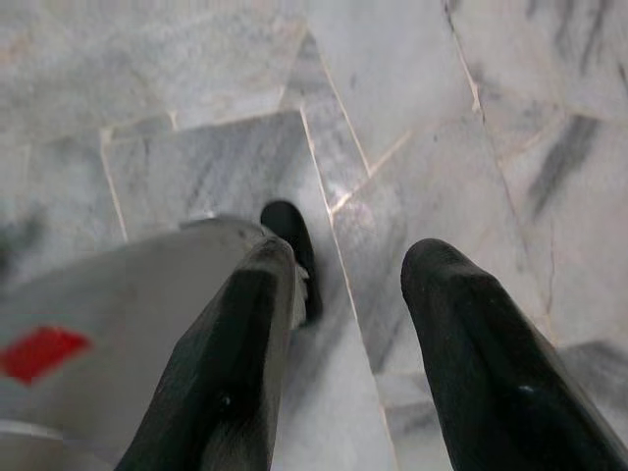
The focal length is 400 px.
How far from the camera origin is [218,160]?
62.6 cm

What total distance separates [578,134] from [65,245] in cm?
82.5

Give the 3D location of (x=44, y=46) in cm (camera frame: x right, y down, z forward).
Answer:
(-42.7, -29.6, 62.8)

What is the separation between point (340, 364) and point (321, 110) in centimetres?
39.9

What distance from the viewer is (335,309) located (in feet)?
2.043

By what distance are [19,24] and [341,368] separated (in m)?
0.748

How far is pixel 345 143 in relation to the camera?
0.614 meters

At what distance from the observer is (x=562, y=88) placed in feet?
1.959

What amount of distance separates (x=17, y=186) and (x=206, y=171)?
1.023ft

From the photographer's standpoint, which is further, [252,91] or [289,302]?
[252,91]

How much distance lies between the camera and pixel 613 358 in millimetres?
605

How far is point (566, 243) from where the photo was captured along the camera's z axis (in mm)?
604

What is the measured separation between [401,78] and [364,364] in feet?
1.472

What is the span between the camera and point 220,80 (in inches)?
24.42

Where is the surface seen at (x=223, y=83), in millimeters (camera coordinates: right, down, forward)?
(-141, -233, 620)

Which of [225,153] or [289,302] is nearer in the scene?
[289,302]

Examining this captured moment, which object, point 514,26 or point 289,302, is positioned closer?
point 289,302

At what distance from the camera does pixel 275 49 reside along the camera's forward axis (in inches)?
24.17

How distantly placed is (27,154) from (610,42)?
922 millimetres

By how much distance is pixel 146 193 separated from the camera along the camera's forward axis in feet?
2.076

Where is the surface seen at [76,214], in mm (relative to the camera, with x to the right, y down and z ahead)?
(-383, -29, 638)
